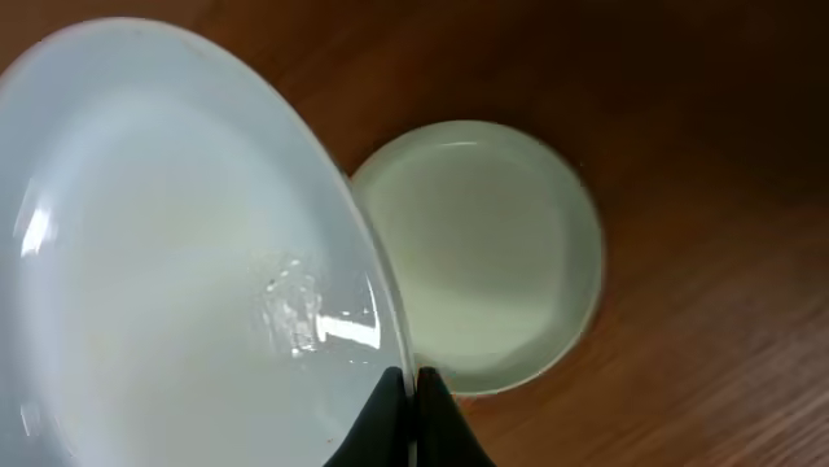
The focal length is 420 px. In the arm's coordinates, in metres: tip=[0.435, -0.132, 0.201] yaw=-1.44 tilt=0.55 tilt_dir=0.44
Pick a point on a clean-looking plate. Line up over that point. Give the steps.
Clean-looking plate: at (170, 234)
Where the gripper would land: (466, 309)
Offset right in the picture ≈ -0.085 m
Offset up in the picture ≈ 0.037 m
Picture right, in the arm's axes = (cos(yaw), sin(yaw)) = (cos(-1.44), sin(-1.44)) = (0.130, -0.991)
Picture up, in the arm's axes = (-sin(yaw), cos(yaw)) = (0.991, 0.130)
Move = offset right × picture right + offset up × picture up = -0.085 × (0.130, -0.991) + 0.037 × (0.991, 0.130) = (0.026, 0.089) m
New position = tip + move = (0.435, -0.132) + (0.026, 0.089) = (0.461, -0.043) m
Length of the move = √(0.026² + 0.089²) = 0.093 m
Already lined up (within 0.02 m)? 0.093 ≥ 0.02, so no
